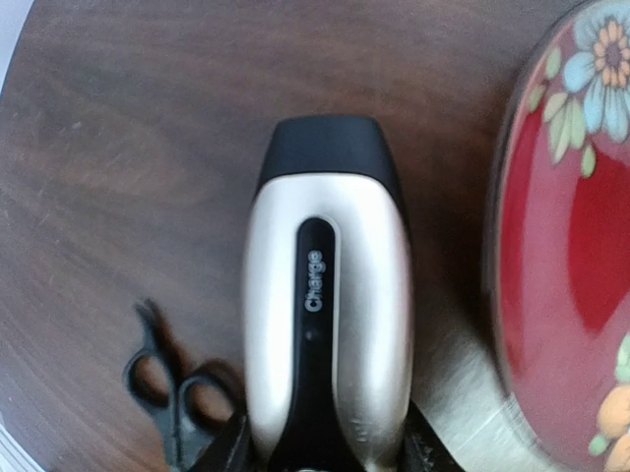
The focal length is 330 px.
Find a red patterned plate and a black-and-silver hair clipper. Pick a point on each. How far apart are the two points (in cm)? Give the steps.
Red patterned plate: pixel (558, 236), depth ≈ 7.2 cm
Black-and-silver hair clipper: pixel (329, 319), depth ≈ 6.7 cm
Gap in the image plane ≈ 6.3 cm
Depth gap = 7.2 - 6.7 = 0.5 cm
Total distance = √(gap in the image plane² + depth gap²) = √(6.3² + 0.5²) = 6.3 cm
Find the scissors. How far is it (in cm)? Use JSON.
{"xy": [187, 430], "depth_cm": 10.8}
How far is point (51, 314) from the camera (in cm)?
12.4
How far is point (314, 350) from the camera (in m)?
0.07
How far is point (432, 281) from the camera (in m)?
0.09
